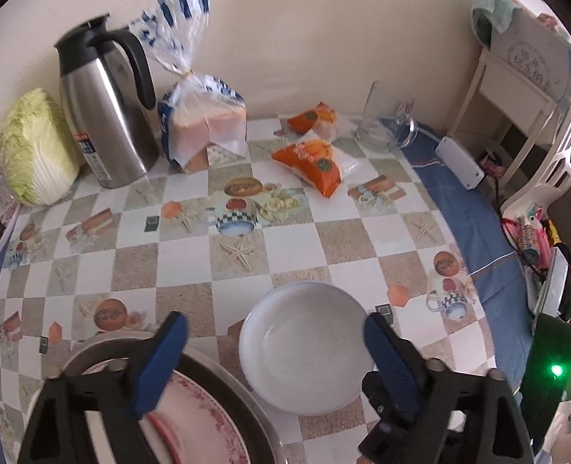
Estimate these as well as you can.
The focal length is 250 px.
Is the white bowl at (x=305, y=348) less than 40 cm from the camera?
yes
The steel dish at (x=262, y=425) vs the steel thermos jug at (x=107, y=109): is the first one farther from the camera?
no
Depth to the white power strip at (x=460, y=164), please.
Roughly 39.8 cm from the viewpoint.
distance from camera to the spot at pixel (x=469, y=364)?
It's roughly 21.4 cm from the lens.
What is the distance between the camera and the spot at pixel (x=351, y=234)?
I'd estimate 30.9 cm.
What's the z-distance of the spot at pixel (x=445, y=321) from the camera?
Estimated at 24.8 cm.
What depth does the camera see the spot at pixel (x=272, y=392) at?
I'd estimate 16.7 cm.
Say whether the spot at pixel (x=206, y=241) is located less than 10 cm from the camera that shot this.
no
